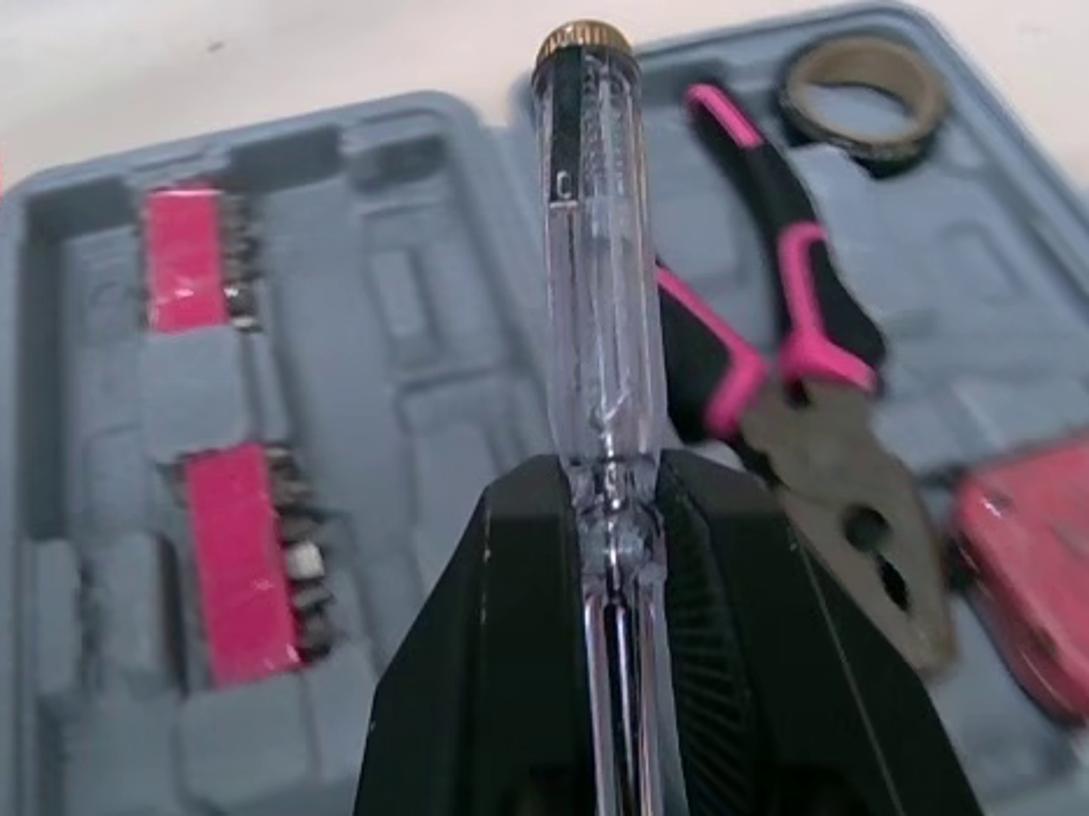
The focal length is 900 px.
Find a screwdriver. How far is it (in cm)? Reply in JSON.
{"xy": [605, 371], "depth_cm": 10.0}
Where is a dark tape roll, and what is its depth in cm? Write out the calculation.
Location: (884, 64)
Opposite edges: (789, 67), (937, 129)
Size in the image = sqrt((937 - 789)**2 + (129 - 67)**2) = 160 px
True size ~ 4.1 cm
Depth = focal length * true size / size in the image = 900 * 4.1 / 160 = 23.1 cm
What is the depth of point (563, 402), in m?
0.102
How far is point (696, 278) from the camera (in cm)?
20.5
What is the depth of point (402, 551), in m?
0.176
